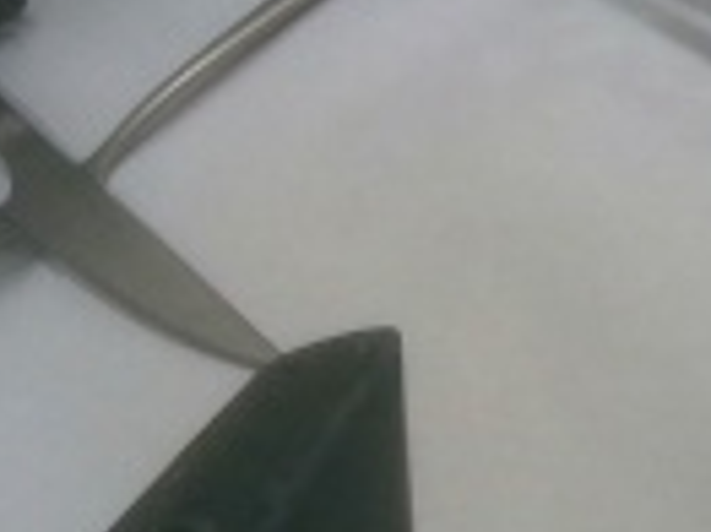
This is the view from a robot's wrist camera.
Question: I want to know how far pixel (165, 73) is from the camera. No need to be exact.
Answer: 34 cm

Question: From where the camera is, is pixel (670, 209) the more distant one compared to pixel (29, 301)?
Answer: no

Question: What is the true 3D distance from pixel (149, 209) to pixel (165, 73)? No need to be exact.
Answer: 5 cm

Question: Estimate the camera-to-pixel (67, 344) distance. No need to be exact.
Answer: 28 cm

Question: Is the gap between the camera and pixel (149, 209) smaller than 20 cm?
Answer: no

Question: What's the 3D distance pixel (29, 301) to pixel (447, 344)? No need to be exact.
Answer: 10 cm

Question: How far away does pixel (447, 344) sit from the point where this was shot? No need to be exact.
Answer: 25 cm

